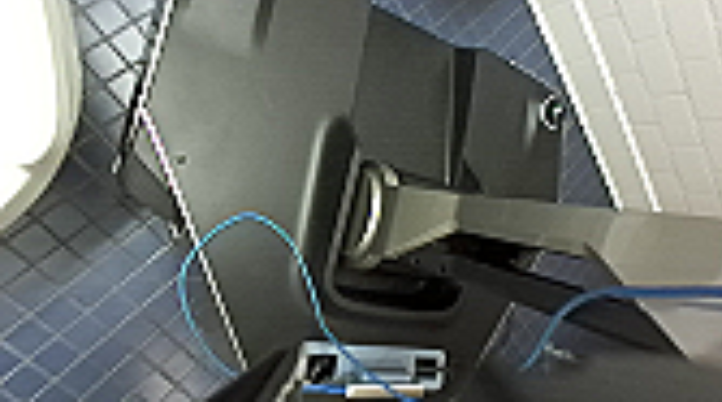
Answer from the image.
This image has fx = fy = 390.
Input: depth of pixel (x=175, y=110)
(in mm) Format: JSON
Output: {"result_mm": 396}
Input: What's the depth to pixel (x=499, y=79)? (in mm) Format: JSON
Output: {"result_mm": 632}
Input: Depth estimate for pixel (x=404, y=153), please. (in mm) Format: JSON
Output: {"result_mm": 568}
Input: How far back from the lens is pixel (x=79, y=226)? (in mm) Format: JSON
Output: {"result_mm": 620}
